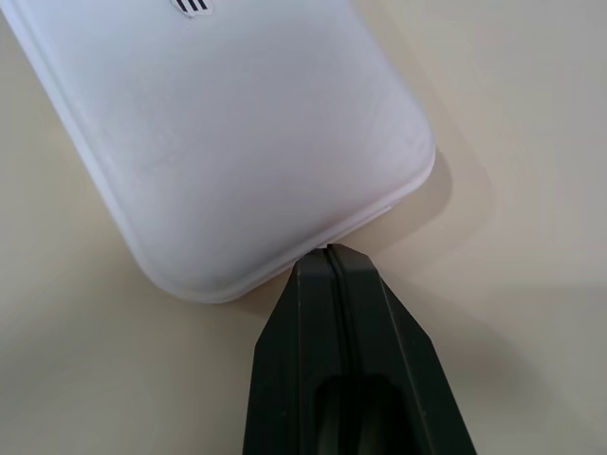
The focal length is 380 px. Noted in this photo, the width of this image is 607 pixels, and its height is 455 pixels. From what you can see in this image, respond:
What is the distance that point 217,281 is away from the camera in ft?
0.269

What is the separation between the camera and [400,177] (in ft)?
0.299

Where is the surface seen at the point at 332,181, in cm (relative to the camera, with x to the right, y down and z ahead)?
(0.8, -1.1, 8.8)

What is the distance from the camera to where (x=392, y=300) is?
0.070m

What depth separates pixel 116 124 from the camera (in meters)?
0.086

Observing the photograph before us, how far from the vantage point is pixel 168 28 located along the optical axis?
9.2 centimetres

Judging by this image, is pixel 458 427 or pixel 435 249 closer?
pixel 458 427

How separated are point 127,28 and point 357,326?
8.9 cm

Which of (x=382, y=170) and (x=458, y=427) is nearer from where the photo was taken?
(x=458, y=427)

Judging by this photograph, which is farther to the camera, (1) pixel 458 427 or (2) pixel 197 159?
(2) pixel 197 159

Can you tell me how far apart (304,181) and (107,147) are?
0.151ft

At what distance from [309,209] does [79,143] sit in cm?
5.7

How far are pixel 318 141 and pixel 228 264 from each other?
36 millimetres

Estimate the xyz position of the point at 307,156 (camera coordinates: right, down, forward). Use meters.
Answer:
(0.002, -0.017, 0.088)

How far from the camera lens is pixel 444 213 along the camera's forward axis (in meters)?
0.109

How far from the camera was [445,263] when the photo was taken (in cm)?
10.5

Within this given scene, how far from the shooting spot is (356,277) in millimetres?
73

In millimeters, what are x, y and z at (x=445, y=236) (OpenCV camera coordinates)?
(42, 3, 107)

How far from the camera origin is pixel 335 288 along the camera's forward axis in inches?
2.82
